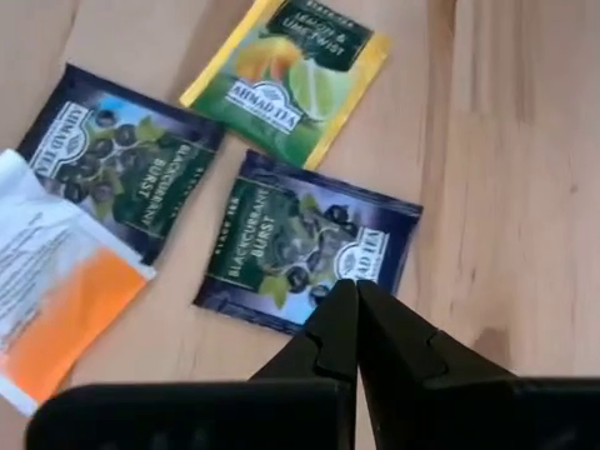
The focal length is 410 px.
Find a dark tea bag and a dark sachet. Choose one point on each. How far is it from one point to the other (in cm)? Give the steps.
Dark tea bag: at (119, 150), depth: about 16.4 cm
Dark sachet: at (313, 231), depth: about 16.1 cm
Offset in the image plane: about 8.5 cm
Depth offset = 16.4 - 16.1 = 0.3 cm
Total distance = sqrt(offset in the image plane^2 + depth offset^2) = sqrt(8.5^2 + 0.3^2) = 8.5 cm
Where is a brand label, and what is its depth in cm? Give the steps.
Pixel: (260, 98)
Opposite edges: (235, 82), (298, 119)
Size in the image = sqrt((298 - 235)^2 + (119 - 82)^2) = 73 px
Actual size: about 3.3 cm
Distance = focal length * actual size / size in the image = 410 * 3.3 / 73 = 18.5 cm
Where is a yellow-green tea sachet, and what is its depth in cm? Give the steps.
Pixel: (283, 81)
Opposite edges: (228, 39), (352, 109)
Size in the image = sqrt((352 - 228)^2 + (109 - 39)^2) = 142 px
Actual size: about 6.5 cm
Distance = focal length * actual size / size in the image = 410 * 6.5 / 142 = 18.8 cm
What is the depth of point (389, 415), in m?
0.07
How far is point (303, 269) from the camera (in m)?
0.16
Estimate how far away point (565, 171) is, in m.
0.18
